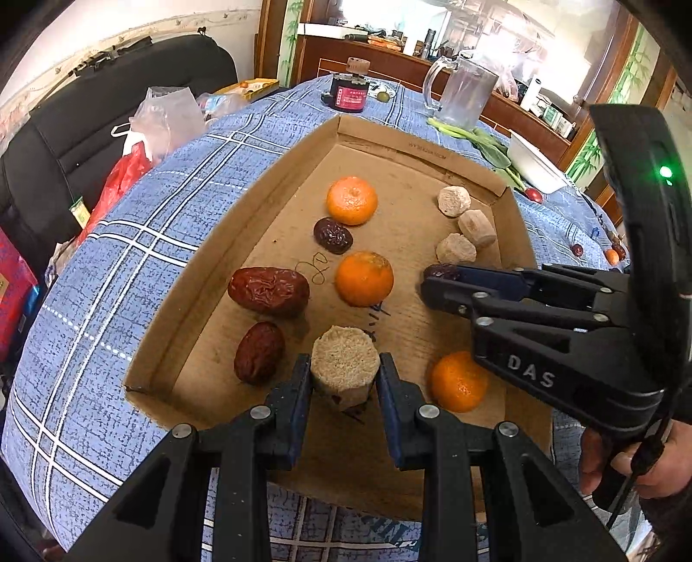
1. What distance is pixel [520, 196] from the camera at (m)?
0.284m
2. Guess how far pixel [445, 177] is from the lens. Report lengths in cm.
26.1cm
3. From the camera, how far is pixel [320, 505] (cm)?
9.6cm
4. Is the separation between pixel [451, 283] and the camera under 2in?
no
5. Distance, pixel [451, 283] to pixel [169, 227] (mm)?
194mm
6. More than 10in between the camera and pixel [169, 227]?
no
